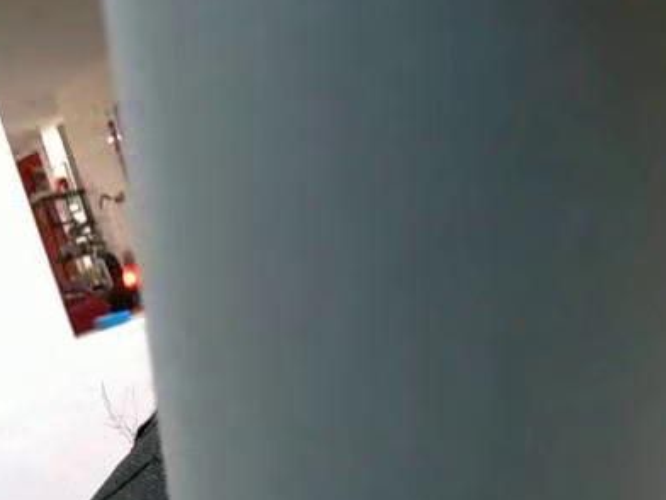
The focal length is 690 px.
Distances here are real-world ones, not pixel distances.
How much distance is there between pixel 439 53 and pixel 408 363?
2.1 centimetres

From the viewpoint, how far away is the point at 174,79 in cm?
4.5

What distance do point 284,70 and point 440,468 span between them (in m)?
0.03

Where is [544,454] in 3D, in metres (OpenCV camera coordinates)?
(0.015, 0.015, 0.050)

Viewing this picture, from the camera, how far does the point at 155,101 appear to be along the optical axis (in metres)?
0.05

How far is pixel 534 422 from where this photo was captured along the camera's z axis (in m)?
0.05

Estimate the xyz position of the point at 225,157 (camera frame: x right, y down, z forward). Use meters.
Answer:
(-0.007, -0.006, 0.046)

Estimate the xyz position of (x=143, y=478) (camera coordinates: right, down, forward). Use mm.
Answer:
(-21, 25, 73)

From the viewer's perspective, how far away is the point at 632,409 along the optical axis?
0.161ft

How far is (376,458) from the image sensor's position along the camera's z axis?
51 mm

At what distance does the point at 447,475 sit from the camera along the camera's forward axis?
51 mm

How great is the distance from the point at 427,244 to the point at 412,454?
0.02 metres

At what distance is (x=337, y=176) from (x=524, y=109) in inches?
0.48

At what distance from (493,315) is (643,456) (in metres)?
0.02

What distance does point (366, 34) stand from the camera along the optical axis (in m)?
0.04

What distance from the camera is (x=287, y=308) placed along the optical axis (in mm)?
48

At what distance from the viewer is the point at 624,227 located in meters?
0.04
